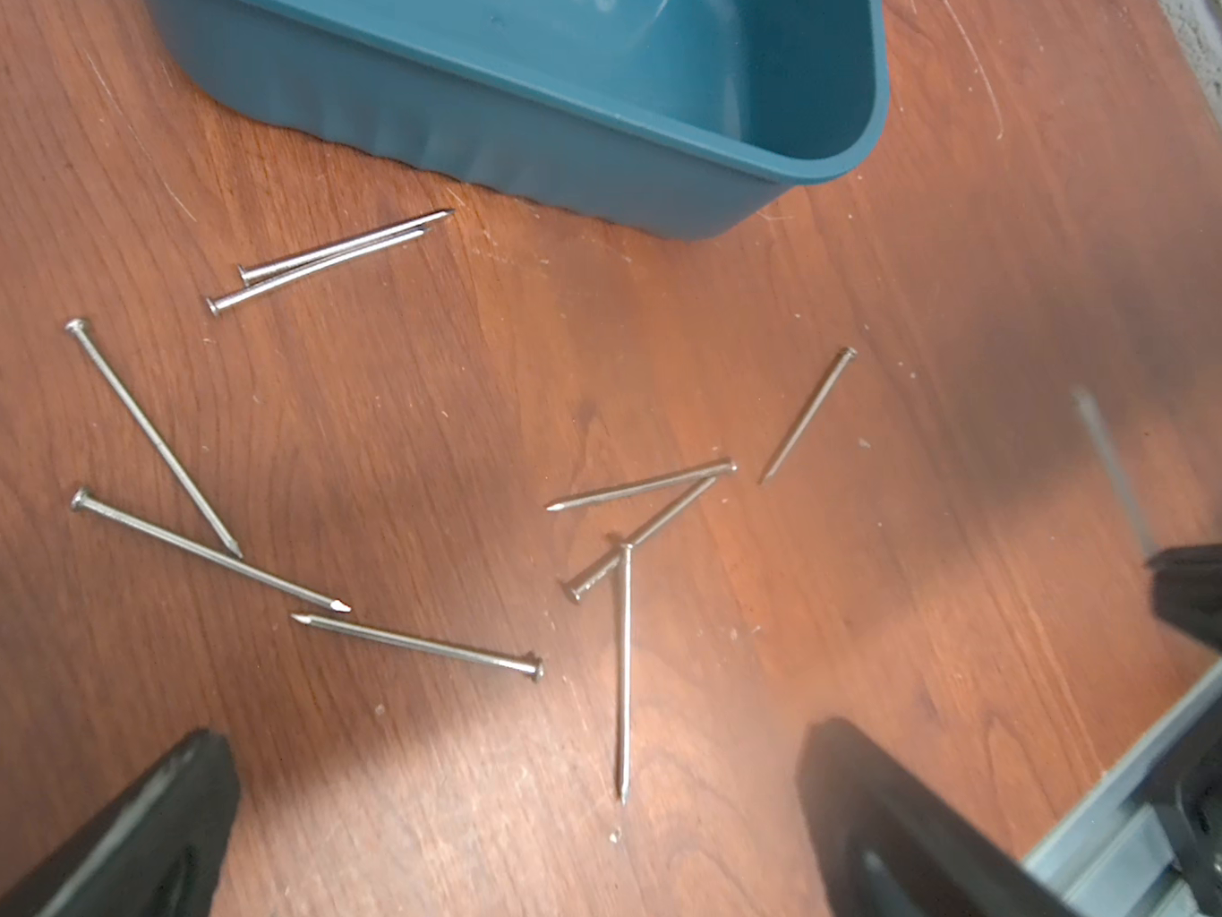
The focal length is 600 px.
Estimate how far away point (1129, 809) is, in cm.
25.7
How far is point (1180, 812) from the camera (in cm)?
25.6
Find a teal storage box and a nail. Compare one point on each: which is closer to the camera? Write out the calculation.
Teal storage box: pixel (582, 29), depth: about 25.0 cm
Nail: pixel (87, 503), depth: about 15.7 cm
Depths: 15.7 < 25.0
Closer to the camera: nail
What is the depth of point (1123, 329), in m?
0.335
